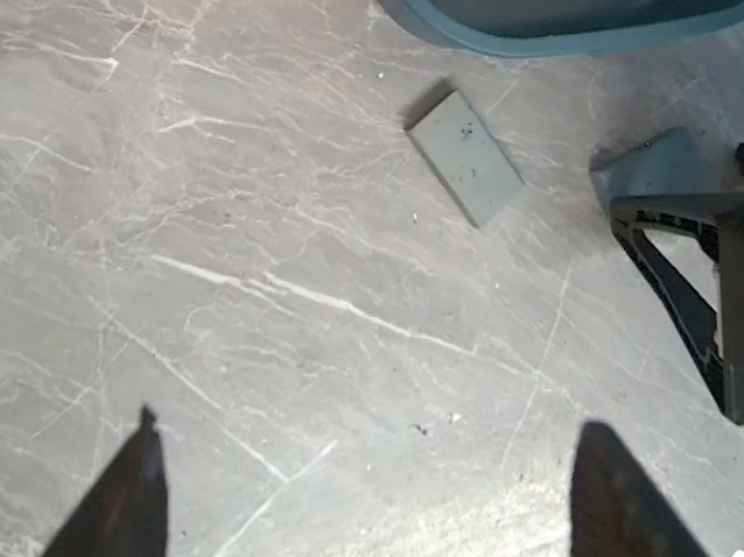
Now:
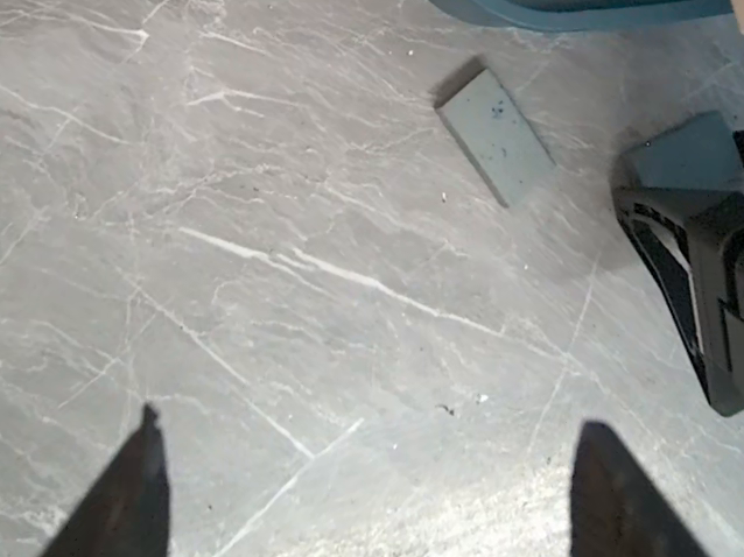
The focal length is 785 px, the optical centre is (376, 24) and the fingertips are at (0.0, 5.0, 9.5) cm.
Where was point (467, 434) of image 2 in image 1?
[440, 453]
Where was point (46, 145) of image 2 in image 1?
[15, 175]
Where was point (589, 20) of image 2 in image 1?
[556, 41]
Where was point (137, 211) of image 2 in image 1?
[108, 239]
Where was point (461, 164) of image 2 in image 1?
[431, 185]
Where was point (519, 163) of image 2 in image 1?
[489, 183]
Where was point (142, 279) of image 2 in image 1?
[114, 307]
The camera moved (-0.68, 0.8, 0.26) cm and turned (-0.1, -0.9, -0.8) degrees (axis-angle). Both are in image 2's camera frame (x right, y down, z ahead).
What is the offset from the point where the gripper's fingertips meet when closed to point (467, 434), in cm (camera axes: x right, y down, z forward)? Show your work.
Match in image 1: (440, 453)
Lens distortion: small, but non-square pixels can throw off triangulation
Depth ≈ 28.6 cm
Right of the camera ≈ 3.3 cm
Down from the camera ≈ 14.0 cm
Offset = (right, down, depth) - fingertips = (3.3, 14.0, 28.6) - (0.0, 5.0, 9.5) = (3.3, 9.0, 19.1) cm
Between the fingers? no
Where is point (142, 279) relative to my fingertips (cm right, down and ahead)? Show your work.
Match in image 1: (114, 307)
Lens distortion: small
Corrected for the turn = (114, 307) rotated by (0.1, 0.9, 0.8) degrees = (124, 300)
Disparity in y = 300 - 279 = 21 px
Pixels from centre = 300 - 24 = 276 px
Depth = (focal length · move down - pixels from centre · move ahead) / disparity = (785 · 0.8 - 276 · 0.26) / 21 = (628 - 71.76) / 21 = 556.24 / 21 = 26.5 cm
Right of the camera ≈ -7.9 cm
Down from the camera ≈ 8.0 cm
Offset = (right, down, depth) - fingertips = (-7.9, 8.0, 26.5) - (0.0, 5.0, 9.5) = (-7.9, 3.0, 17.0) cm
Between the fingers? no
